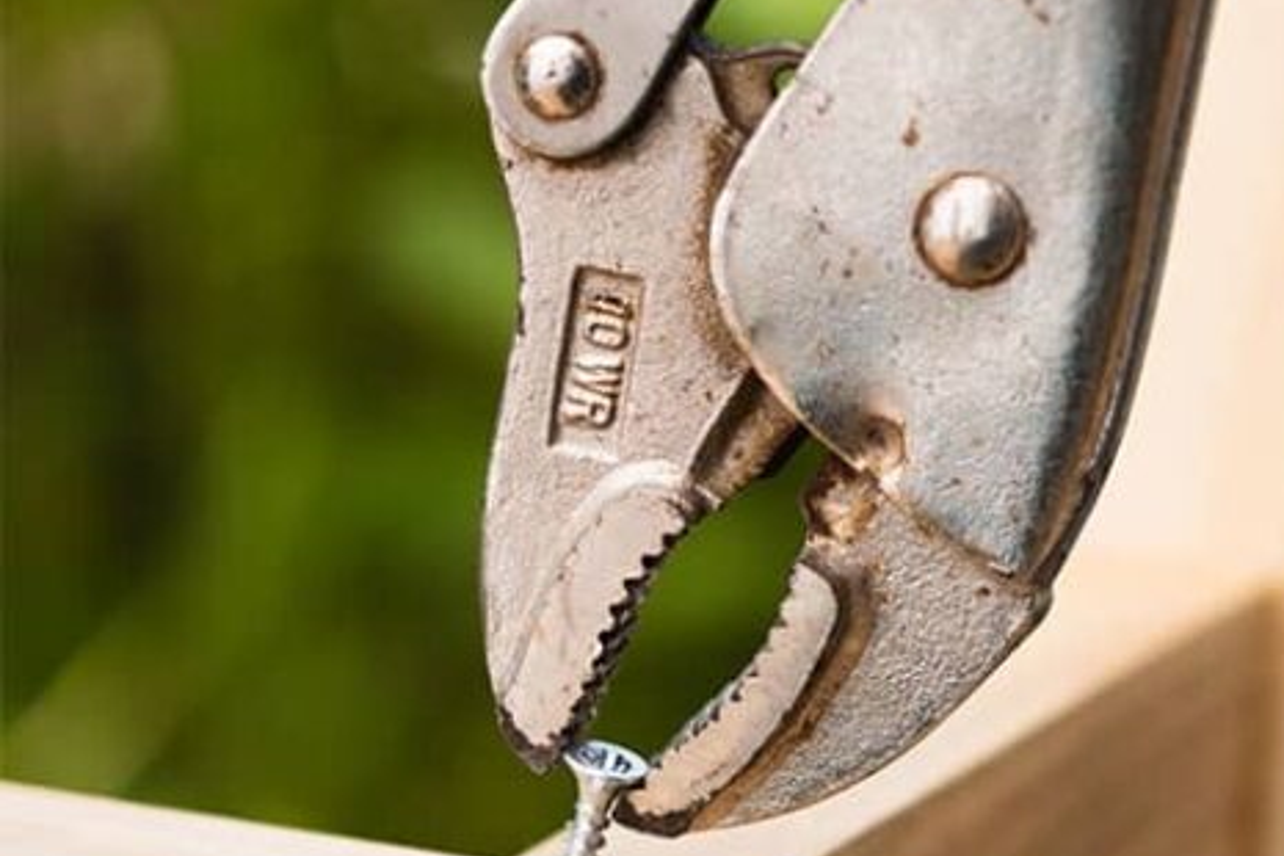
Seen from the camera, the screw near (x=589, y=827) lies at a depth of 513 mm.
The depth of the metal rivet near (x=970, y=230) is 487 mm.
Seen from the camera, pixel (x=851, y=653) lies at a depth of 504 mm.
